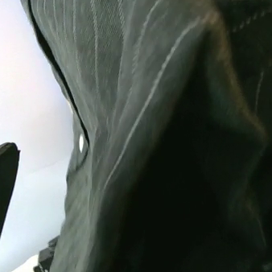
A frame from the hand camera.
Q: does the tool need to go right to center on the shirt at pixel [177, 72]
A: Yes.
